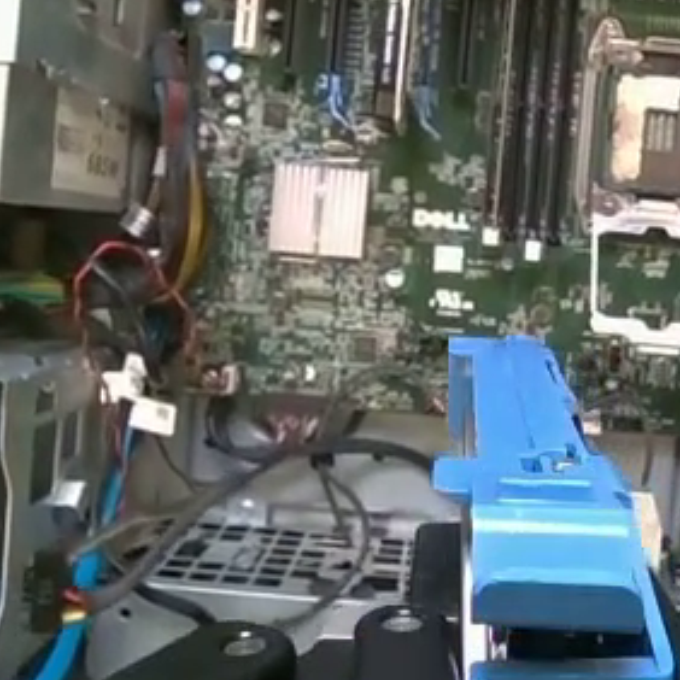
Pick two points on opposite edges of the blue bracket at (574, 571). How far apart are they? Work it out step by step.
True span ≈ 2.1 cm
Edge pixels: (470, 587), (647, 560)
Span in pixels = sqrt((647 - 470)^2 + (587 - 560)^2) = 179 px
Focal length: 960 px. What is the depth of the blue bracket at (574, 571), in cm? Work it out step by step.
Distance from the camera = focal length * true span / span in pixels = 960 * 2.1 / 179 = 11.3 cm
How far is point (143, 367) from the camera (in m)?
0.410
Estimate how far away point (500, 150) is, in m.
0.456
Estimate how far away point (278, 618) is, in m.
0.380
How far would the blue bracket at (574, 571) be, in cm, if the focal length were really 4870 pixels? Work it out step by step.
Distance from the camera = focal length * true span / span in pixels = 4870 * 2.1 / 179 = 57.1 cm
